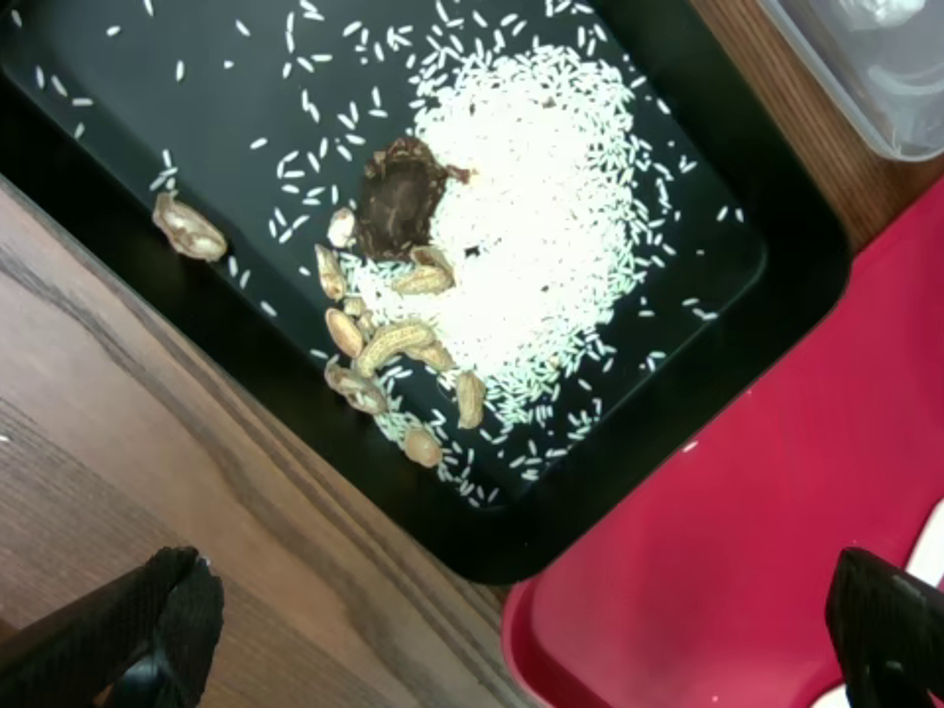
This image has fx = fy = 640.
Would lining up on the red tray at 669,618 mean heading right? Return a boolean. true
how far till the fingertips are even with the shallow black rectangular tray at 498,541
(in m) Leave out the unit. 0.128
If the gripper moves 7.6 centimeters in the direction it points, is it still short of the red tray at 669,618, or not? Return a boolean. true
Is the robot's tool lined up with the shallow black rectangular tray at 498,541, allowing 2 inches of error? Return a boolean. false
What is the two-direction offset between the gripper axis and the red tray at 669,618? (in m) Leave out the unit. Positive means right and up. 0.069, -0.170
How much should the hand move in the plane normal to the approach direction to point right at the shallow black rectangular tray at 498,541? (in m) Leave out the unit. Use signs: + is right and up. -0.010, -0.109
